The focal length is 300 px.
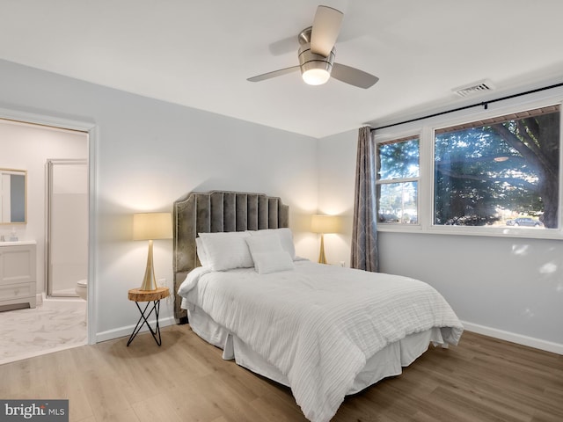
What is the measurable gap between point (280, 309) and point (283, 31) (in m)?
1.98

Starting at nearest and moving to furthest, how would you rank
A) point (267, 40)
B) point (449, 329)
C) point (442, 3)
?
point (442, 3) < point (267, 40) < point (449, 329)

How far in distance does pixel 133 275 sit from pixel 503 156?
4.18 meters

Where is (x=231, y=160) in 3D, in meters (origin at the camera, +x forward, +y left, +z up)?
(4.05, 0.67, 0.68)

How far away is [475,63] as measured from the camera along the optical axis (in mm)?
2604

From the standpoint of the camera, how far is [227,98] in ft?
11.2

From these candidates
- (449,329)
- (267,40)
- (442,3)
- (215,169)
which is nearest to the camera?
(442,3)

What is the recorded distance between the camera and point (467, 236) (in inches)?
134

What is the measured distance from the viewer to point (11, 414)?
1.89 metres

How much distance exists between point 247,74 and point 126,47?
101cm

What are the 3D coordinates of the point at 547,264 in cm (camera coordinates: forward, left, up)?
(288, -254, -51)

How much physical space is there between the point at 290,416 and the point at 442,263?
2593mm

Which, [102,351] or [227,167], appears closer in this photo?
[102,351]

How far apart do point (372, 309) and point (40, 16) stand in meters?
3.01

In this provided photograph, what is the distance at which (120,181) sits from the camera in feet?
10.4

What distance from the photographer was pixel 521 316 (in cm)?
302

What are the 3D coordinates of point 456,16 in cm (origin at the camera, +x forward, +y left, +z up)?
(199, -116, 128)

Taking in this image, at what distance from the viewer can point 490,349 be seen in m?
2.89

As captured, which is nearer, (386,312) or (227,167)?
(386,312)

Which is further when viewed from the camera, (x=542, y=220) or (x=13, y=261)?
(x=13, y=261)

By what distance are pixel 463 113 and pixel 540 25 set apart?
1423 millimetres

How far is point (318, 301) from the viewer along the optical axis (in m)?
2.16

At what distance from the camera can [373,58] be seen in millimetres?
2518
